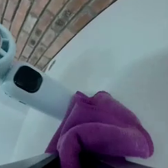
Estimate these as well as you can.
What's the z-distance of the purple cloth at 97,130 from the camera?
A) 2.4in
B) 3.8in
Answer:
B)
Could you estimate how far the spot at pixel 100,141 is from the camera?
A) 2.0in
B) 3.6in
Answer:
B)
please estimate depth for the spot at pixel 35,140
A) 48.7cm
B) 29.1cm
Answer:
B)
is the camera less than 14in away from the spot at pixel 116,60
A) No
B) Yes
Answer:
B)
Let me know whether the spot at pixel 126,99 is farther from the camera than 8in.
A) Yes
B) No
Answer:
B)
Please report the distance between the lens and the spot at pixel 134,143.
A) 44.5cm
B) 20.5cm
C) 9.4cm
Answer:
C)
